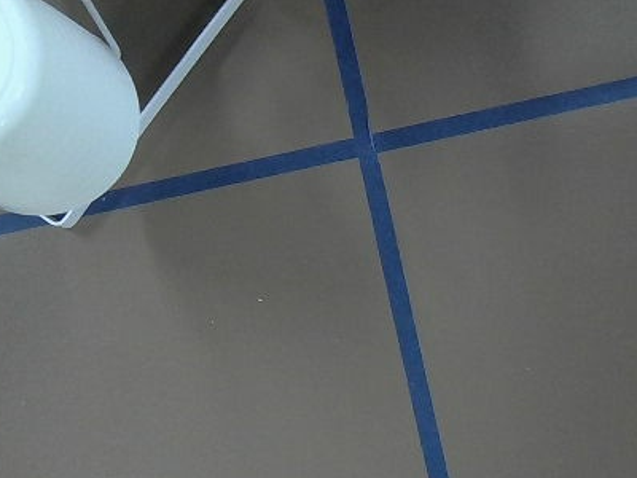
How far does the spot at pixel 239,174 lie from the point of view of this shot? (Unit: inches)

Approximately 14 inches

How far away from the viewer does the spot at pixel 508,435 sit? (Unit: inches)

Approximately 14 inches

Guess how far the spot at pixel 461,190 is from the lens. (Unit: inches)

Approximately 14 inches

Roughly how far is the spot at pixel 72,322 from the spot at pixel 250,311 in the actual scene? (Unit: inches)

Approximately 3 inches

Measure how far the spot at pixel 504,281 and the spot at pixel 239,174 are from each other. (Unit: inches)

Approximately 5 inches

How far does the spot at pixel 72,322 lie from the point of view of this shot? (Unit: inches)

Approximately 14 inches

